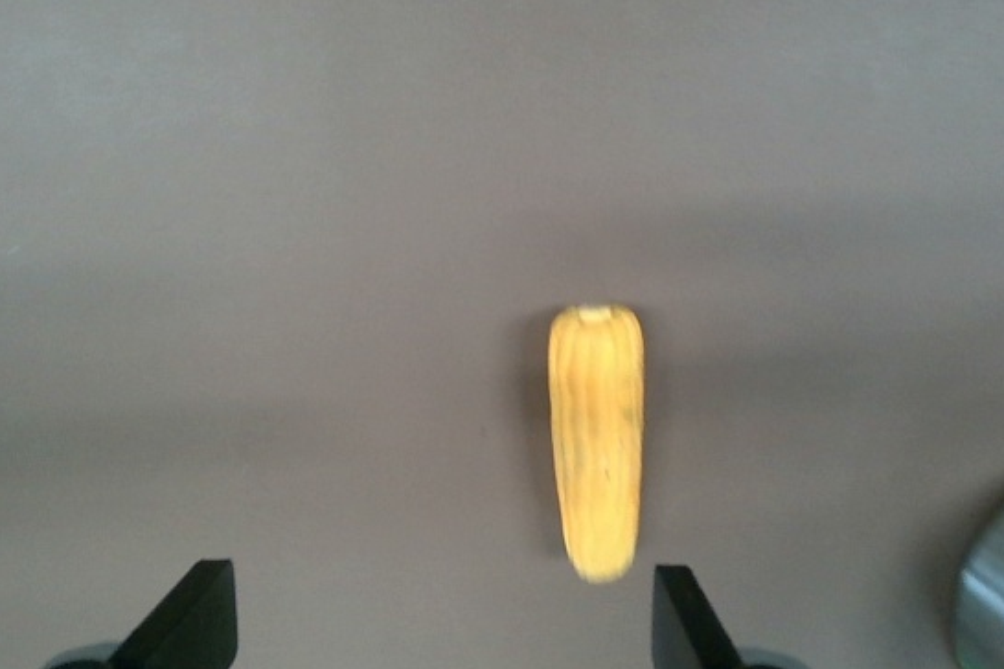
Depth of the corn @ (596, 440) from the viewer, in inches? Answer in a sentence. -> The range from the camera to the corn @ (596, 440) is 14.3 in.
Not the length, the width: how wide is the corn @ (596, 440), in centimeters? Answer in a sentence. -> To grasp the corn @ (596, 440), the gripper must open about 4.8 cm.
